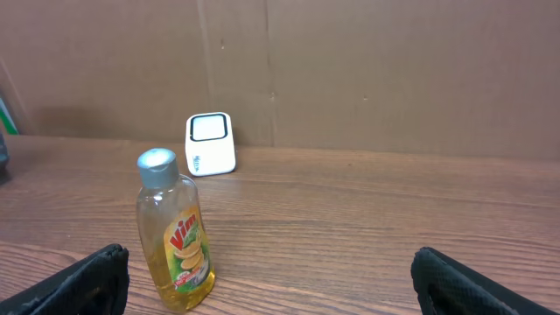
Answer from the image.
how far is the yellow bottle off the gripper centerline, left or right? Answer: left by 91 millimeters
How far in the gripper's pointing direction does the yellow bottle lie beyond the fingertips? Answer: 127 millimeters
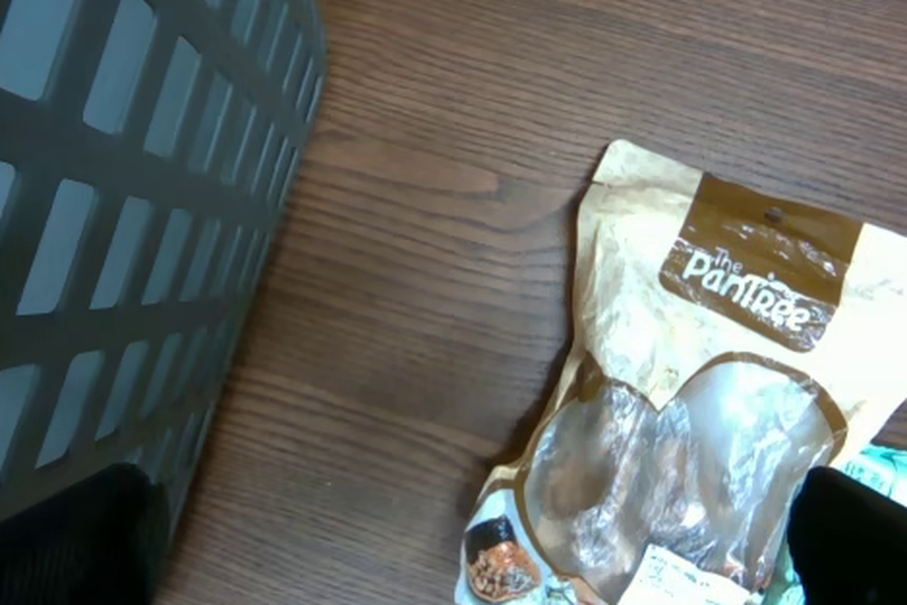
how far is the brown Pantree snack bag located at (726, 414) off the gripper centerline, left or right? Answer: right by 113 millimeters
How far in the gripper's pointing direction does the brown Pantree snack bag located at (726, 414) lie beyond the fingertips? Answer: 140 millimeters
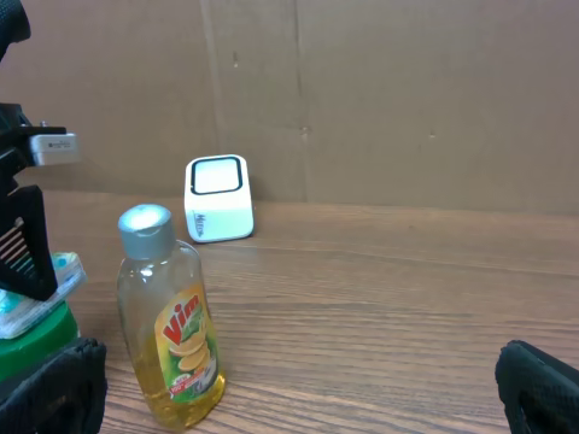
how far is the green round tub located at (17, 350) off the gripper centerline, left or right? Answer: left by 194 millimeters
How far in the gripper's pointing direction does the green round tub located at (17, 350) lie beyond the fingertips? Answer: 121 millimeters
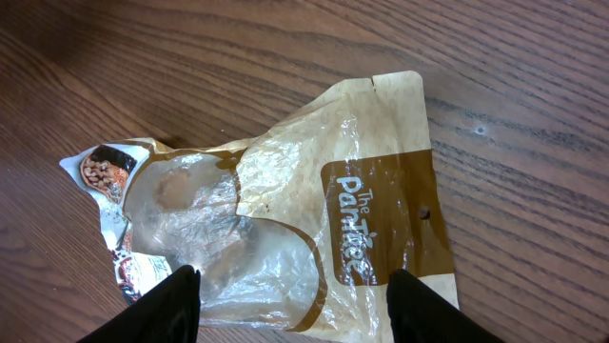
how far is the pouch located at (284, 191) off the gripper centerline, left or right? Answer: left by 9 millimeters
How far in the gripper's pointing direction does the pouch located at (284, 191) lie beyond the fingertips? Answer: 70 millimeters
